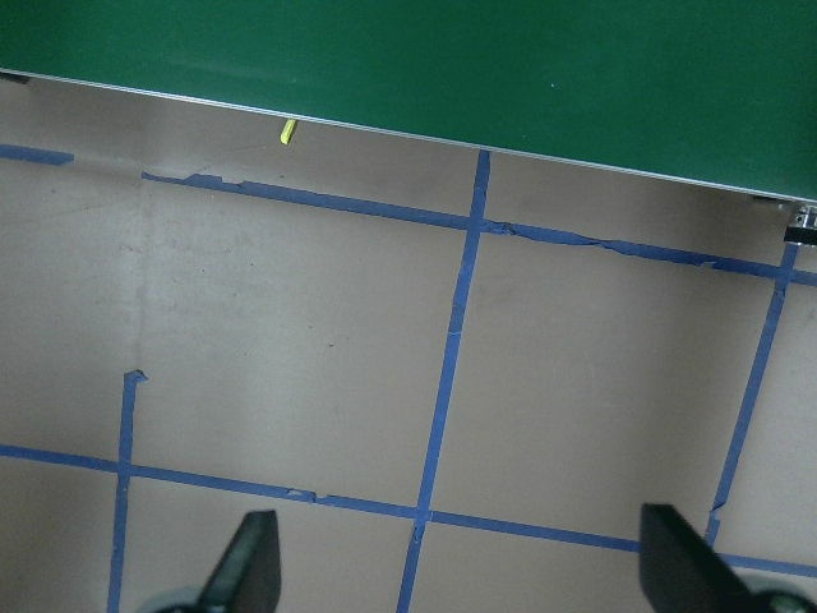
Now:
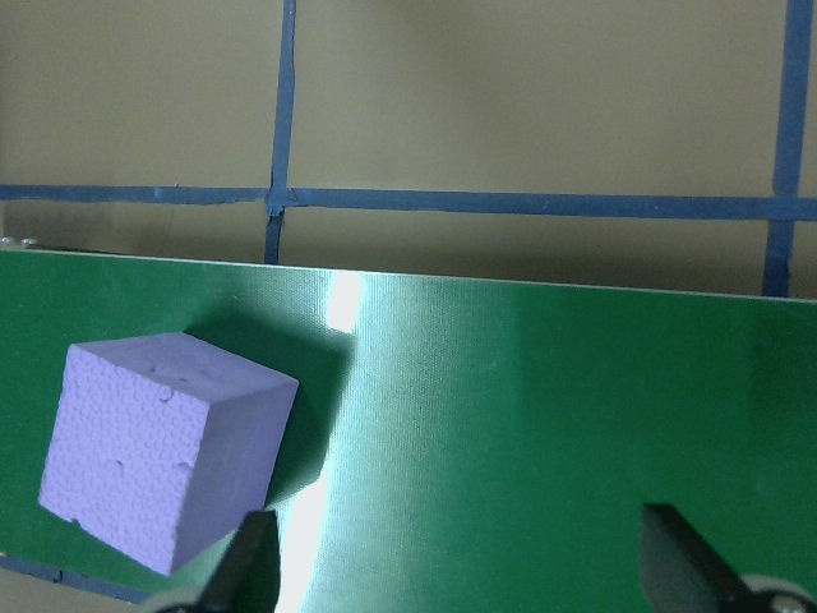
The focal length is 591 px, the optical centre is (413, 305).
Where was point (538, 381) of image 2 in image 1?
out of view
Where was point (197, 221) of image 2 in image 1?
out of view
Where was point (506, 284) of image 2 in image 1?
out of view
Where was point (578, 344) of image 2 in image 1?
out of view
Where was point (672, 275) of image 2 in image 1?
out of view
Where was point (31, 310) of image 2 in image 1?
out of view
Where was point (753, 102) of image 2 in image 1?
out of view
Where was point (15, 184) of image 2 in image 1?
out of view
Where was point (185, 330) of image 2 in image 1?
out of view
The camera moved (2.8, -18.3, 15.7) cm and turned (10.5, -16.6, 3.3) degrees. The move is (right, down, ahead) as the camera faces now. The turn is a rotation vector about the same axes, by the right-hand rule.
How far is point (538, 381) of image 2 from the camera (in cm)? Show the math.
Match in image 1: out of view, so can't triangulate
Depth by eye ≈ 21.7 cm
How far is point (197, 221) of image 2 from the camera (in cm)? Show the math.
Match in image 1: out of view, so can't triangulate
Depth by eye ≈ 33.8 cm
